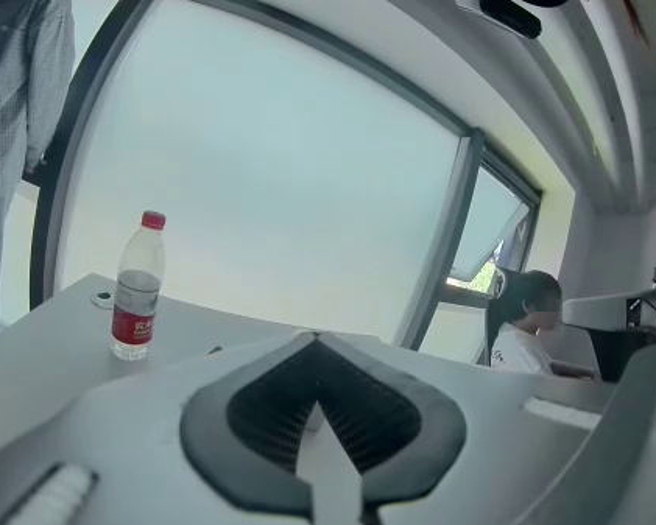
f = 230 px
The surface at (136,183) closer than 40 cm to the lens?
No.

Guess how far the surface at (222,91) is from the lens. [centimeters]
Around 66.8 cm.

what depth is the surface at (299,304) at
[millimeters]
Around 1018 mm.

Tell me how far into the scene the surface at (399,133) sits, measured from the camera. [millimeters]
Depth: 975 mm.

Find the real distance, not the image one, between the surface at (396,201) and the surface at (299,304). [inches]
My estimate is 25.4 in.

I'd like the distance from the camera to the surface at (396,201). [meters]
Looks like 1.062 m.

